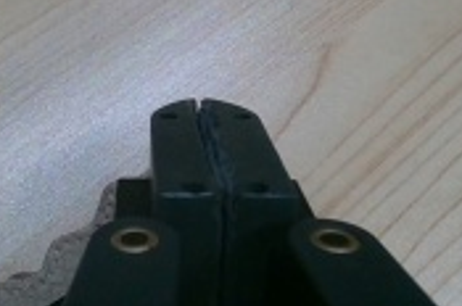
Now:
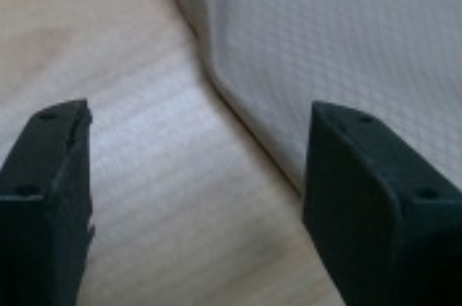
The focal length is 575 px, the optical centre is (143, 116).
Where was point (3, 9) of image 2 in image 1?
out of view
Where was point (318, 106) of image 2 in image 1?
on the gripper
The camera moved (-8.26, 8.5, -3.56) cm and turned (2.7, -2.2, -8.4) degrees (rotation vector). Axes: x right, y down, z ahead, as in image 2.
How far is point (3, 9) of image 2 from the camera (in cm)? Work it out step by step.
Match in image 1: out of view, so can't triangulate
Depth by eye ~ 13.0 cm
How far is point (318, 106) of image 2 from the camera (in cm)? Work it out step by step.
Match in image 1: it moves with the camera, so can't triangulate
Depth by eye ~ 9.2 cm
